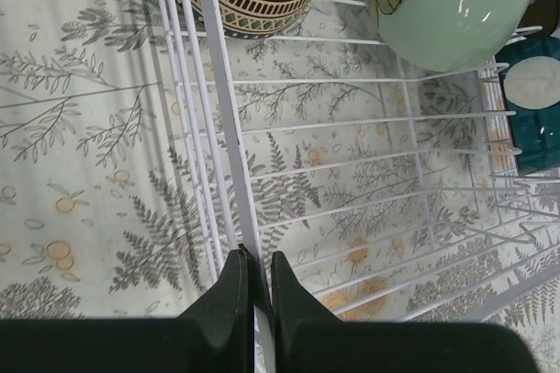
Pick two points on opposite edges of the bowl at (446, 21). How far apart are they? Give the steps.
Physical span: about 9.2 cm
Edges: (376, 26), (516, 26)
Apparent span = 516 - 376 = 140 px
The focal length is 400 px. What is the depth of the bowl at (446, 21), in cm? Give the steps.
Depth = focal length * physical span / apparent span = 400 * 9.2 / 140 = 26.3 cm
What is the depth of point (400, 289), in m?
0.34
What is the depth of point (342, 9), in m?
0.33
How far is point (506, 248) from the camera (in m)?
0.42
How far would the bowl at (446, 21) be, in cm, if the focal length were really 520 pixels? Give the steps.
Depth = focal length * physical span / apparent span = 520 * 9.2 / 140 = 34.2 cm
